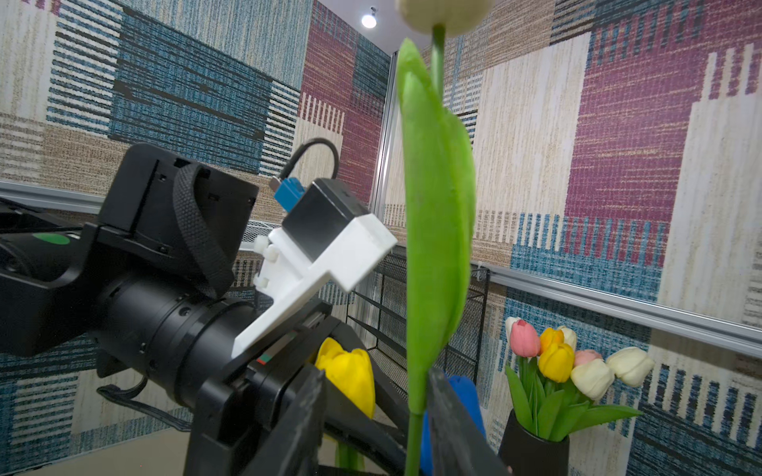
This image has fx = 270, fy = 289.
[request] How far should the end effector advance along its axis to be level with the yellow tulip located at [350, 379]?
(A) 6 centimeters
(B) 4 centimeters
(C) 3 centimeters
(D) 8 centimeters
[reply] C
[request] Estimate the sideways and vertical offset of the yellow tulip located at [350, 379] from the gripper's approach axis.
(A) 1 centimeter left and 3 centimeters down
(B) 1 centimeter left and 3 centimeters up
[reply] A
